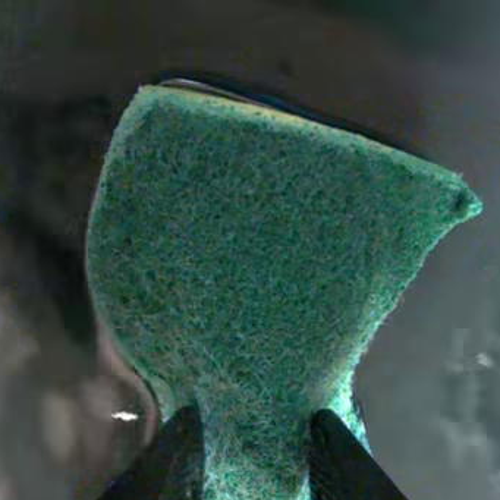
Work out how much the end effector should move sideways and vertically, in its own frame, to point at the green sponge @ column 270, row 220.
3 mm right; 43 mm up
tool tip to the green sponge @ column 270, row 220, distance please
44 mm
